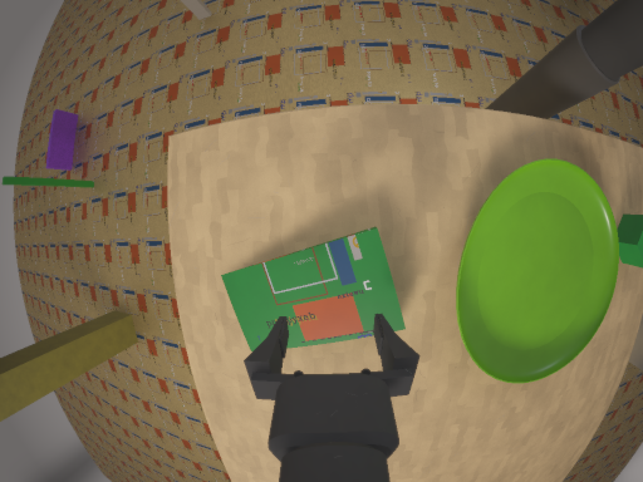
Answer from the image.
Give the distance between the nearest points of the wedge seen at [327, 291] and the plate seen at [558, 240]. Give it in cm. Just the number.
4.6
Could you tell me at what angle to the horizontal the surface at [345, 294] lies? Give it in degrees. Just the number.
9
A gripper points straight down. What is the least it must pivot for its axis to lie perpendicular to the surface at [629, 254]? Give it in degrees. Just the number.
90
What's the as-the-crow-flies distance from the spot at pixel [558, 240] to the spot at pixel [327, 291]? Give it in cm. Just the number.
23.9
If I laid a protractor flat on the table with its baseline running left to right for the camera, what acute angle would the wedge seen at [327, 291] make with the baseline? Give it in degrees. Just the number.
18
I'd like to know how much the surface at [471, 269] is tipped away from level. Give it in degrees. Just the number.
23
